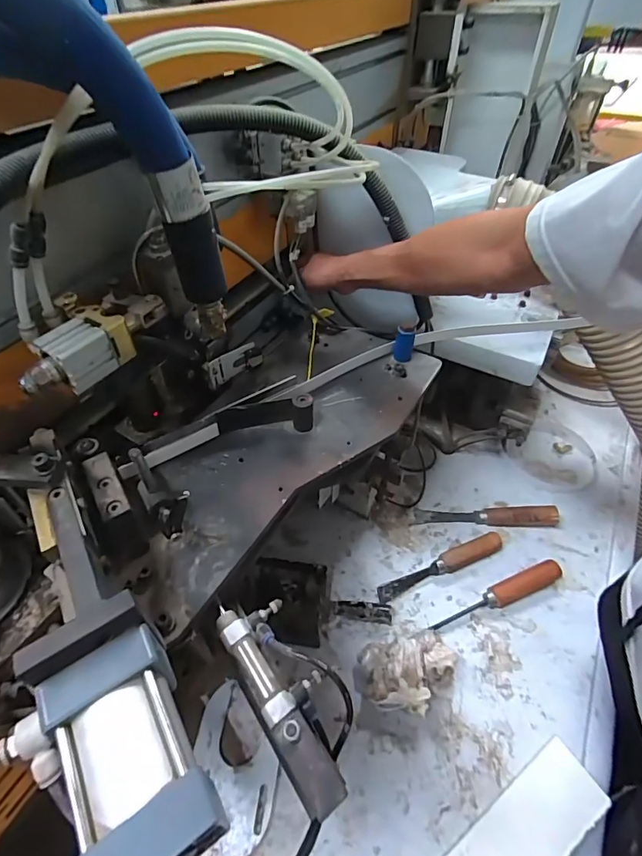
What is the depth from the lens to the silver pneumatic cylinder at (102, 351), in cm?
41.4
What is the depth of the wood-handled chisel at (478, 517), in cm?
76.7
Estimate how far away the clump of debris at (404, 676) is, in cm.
59.4
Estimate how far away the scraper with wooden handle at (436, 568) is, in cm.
70.9
